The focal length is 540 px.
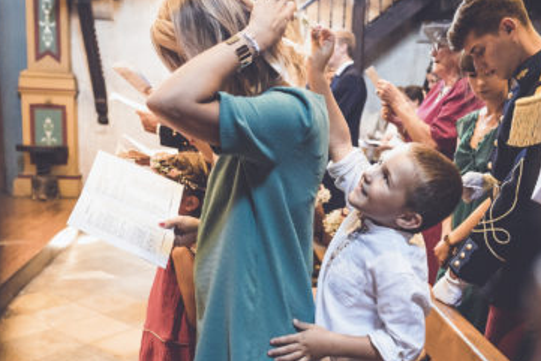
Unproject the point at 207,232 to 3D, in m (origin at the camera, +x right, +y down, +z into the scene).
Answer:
(-0.14, 0.12, 1.20)

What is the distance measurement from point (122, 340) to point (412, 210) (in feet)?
8.74

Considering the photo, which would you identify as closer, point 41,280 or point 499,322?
point 499,322

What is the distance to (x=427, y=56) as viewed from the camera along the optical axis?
7.90m

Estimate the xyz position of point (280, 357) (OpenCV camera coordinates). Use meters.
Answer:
(0.02, 0.36, 1.08)

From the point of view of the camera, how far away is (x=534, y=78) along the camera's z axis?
1694 millimetres

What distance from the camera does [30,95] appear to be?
24.8 ft

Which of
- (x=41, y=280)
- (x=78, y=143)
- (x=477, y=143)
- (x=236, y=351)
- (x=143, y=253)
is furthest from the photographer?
(x=78, y=143)

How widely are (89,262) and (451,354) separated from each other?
4.30 m

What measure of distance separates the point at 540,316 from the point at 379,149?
1973mm

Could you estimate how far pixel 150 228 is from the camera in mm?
1353

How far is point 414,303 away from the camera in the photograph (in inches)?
44.4

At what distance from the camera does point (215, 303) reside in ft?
3.65

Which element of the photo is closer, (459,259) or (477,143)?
(459,259)

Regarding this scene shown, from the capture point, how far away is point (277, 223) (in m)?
1.11

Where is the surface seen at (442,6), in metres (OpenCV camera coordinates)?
(2.22, -2.23, 6.95)

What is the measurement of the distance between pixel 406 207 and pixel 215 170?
446 mm

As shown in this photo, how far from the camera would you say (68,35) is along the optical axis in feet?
24.9

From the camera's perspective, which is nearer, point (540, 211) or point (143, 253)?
point (143, 253)

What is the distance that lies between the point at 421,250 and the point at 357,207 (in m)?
0.18

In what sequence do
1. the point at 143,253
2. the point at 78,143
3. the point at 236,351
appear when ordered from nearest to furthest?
the point at 236,351
the point at 143,253
the point at 78,143

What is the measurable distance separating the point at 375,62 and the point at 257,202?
23.8 feet

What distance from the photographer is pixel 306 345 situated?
1.09 meters
